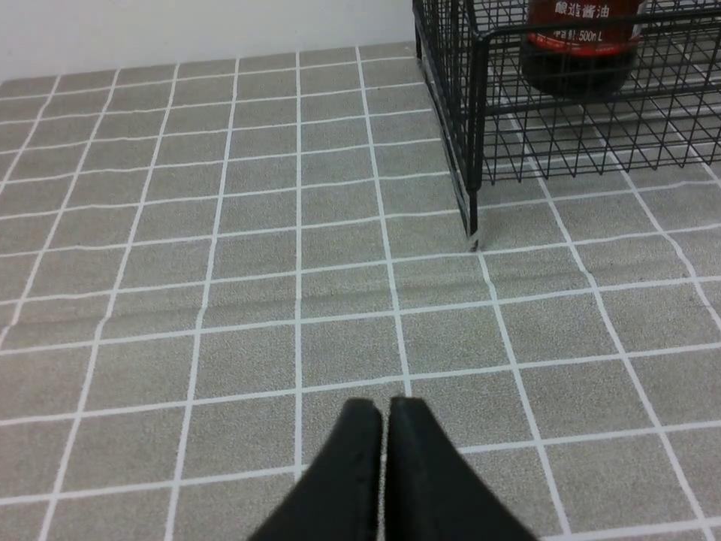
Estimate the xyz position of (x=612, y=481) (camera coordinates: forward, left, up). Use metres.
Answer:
(0.251, -0.094, -0.079)

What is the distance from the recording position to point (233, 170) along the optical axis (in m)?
0.439

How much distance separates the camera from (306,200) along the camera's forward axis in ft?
1.332

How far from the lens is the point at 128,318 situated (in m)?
0.341

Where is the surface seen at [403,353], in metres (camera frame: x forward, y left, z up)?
(0.306, -0.020, -0.038)

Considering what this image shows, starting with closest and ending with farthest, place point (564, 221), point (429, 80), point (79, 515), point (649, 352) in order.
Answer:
point (79, 515) → point (649, 352) → point (564, 221) → point (429, 80)

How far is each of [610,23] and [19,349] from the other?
1.046 ft

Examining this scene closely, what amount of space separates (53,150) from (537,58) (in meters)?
0.330

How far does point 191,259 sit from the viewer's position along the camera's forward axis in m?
0.373

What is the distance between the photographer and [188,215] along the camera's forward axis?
407 mm

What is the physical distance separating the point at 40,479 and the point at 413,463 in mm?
234

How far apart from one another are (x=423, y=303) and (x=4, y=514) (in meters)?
0.196

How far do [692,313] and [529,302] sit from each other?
7.3 centimetres

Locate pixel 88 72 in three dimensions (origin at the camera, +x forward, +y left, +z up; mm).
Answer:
(572, 226, 164)

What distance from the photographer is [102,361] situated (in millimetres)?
319

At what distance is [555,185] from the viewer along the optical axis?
0.393 metres

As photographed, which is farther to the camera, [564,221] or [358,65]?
[358,65]

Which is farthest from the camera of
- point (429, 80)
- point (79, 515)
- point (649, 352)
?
point (429, 80)

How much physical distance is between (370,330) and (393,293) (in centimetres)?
2.8

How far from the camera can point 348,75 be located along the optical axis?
52.8 centimetres

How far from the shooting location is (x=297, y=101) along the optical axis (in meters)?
0.502

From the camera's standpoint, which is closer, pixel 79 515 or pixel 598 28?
pixel 79 515

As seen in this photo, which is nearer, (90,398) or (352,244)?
(90,398)
